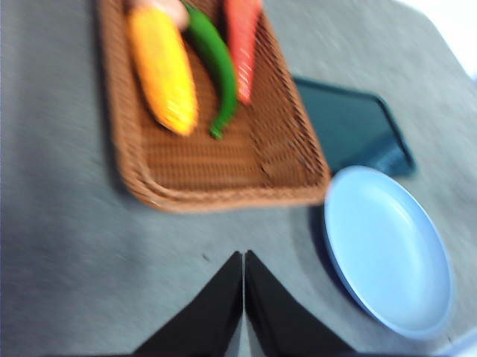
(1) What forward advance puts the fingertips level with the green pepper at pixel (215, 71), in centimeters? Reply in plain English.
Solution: The along-axis distance from the fingertips to the green pepper at pixel (215, 71) works out to 29.2 centimeters.
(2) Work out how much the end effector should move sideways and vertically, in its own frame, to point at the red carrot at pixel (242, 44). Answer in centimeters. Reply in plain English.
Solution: The alignment correction needed for the red carrot at pixel (242, 44) in the gripper's frame is 0.3 centimeters to the left and 7.9 centimeters up.
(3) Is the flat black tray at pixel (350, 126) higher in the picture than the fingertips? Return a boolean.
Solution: True.
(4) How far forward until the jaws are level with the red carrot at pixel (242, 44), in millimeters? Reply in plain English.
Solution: The approach depth from the fingertips to the red carrot at pixel (242, 44) is about 312 millimeters.
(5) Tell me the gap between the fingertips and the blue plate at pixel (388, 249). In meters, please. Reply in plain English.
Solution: The blue plate at pixel (388, 249) lies roughly 0.353 meters from the fingertips.
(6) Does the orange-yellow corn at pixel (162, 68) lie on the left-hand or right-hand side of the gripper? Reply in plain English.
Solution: Compared with the jaws, the orange-yellow corn at pixel (162, 68) is off to the left.
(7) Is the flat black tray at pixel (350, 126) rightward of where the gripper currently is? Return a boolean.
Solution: true
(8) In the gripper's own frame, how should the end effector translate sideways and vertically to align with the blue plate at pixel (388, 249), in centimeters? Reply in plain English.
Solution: The alignment correction needed for the blue plate at pixel (388, 249) in the tool frame is 17.8 centimeters to the right and 15.9 centimeters down.
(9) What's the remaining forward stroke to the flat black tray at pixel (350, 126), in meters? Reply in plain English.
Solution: Ignoring sideways offset, the flat black tray at pixel (350, 126) is ahead of the fingertips along the tool axis by 0.402 meters.
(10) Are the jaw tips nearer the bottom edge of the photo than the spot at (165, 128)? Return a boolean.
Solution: True.
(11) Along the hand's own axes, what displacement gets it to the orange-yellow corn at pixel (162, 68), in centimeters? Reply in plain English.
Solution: The TCP reaches the orange-yellow corn at pixel (162, 68) after a tool-frame translation of 7.4 centimeters to the left, 5.8 centimeters up and 21.3 centimeters forward.
